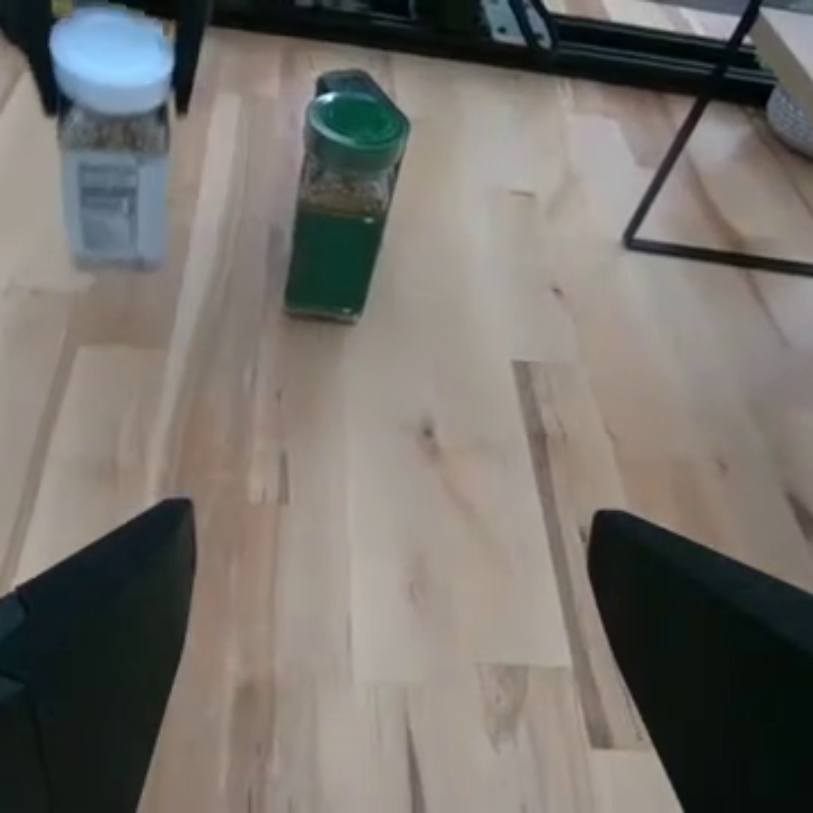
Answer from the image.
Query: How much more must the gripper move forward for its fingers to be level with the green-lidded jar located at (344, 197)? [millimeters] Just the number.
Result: 244
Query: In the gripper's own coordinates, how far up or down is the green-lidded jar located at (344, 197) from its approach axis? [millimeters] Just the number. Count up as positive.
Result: 30
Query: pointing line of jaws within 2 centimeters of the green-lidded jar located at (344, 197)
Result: No
